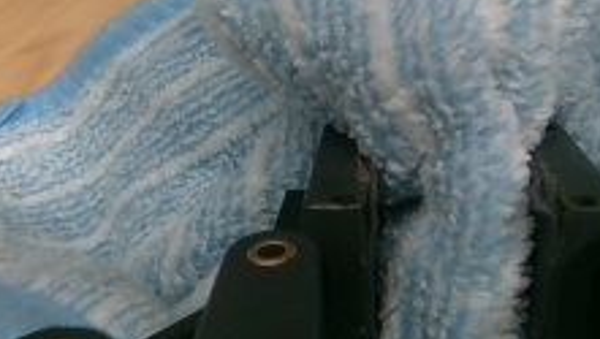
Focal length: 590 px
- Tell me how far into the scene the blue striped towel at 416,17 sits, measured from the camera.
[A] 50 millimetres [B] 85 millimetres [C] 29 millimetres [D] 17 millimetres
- [B] 85 millimetres
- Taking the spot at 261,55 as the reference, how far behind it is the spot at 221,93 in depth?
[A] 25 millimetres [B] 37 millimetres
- [A] 25 millimetres
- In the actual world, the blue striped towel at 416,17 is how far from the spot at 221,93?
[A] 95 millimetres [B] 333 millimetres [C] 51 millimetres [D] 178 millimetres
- [C] 51 millimetres
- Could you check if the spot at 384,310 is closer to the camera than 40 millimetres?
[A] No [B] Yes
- [A] No
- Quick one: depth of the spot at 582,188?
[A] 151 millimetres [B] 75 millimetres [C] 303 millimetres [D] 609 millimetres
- [B] 75 millimetres
